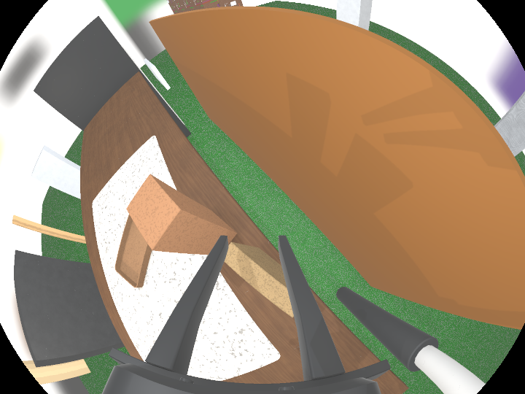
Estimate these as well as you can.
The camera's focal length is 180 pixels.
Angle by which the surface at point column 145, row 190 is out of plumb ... 90 deg
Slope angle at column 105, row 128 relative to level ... 0 deg
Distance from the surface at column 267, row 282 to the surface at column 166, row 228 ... 11.6 cm
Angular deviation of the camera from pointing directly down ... 21 deg
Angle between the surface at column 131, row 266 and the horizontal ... 0 deg
